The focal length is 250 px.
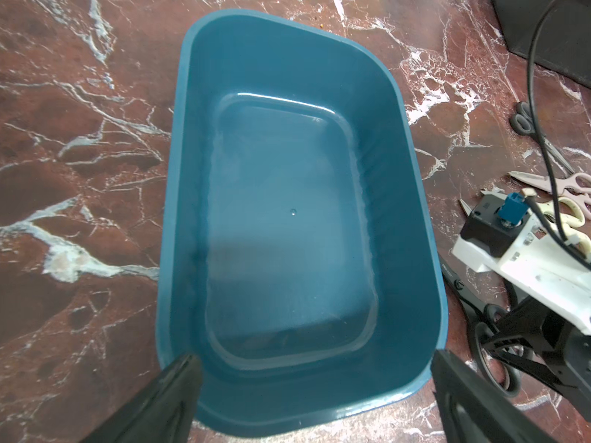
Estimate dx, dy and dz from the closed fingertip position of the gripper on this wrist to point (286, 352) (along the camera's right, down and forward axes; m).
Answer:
(-0.014, 0.037, 0.084)

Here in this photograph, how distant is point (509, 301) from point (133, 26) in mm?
447

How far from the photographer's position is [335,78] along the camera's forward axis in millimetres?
232

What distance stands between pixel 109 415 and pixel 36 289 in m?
0.081

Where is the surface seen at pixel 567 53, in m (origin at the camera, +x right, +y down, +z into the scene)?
(0.496, -0.287, 0.408)

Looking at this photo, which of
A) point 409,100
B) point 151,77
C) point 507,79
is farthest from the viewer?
point 507,79

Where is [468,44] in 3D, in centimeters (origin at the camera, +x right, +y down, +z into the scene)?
(28.7, -27.5, 38.7)

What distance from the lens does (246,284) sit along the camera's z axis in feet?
0.618

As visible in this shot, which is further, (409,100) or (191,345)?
(409,100)

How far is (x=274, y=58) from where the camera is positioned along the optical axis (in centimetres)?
21.1

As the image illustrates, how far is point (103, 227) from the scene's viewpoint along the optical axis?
0.178 metres

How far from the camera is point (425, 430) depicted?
192 millimetres

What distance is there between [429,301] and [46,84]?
0.309 m

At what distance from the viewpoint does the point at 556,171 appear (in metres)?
0.354

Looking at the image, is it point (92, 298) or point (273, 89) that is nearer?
point (92, 298)

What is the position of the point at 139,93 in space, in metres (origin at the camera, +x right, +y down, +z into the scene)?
(-0.126, -0.098, 0.213)

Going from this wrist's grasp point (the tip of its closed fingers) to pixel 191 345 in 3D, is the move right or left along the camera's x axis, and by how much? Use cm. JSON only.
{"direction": "left", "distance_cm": 6.8}

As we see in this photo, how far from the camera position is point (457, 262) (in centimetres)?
25.0

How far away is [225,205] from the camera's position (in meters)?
0.203

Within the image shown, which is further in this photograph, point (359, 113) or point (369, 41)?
point (369, 41)

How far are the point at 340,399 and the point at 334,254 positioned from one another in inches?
4.11

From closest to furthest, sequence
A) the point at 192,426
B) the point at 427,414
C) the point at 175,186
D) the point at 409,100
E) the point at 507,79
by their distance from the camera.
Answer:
1. the point at 175,186
2. the point at 192,426
3. the point at 427,414
4. the point at 409,100
5. the point at 507,79

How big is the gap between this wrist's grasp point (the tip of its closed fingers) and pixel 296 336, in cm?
9.6

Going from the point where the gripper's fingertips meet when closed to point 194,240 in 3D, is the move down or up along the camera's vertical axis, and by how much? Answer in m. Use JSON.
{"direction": "up", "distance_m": 0.038}

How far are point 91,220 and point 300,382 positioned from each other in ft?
0.557

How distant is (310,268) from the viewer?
204 millimetres

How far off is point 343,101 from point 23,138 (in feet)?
0.816
